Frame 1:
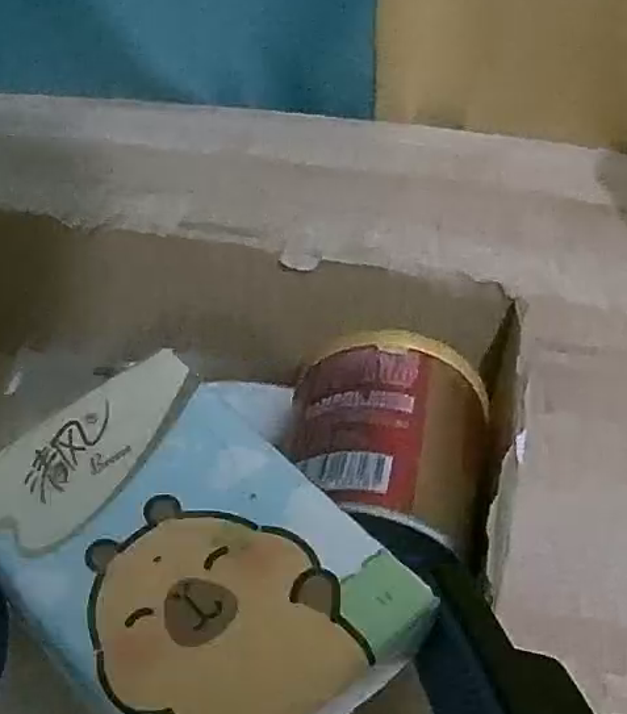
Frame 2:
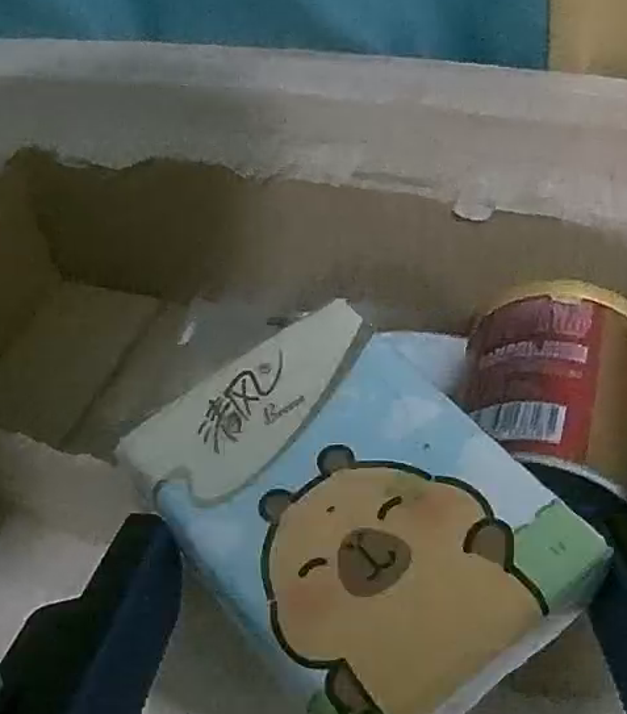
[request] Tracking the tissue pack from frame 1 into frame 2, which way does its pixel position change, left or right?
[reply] Right
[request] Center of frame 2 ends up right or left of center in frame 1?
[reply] Left
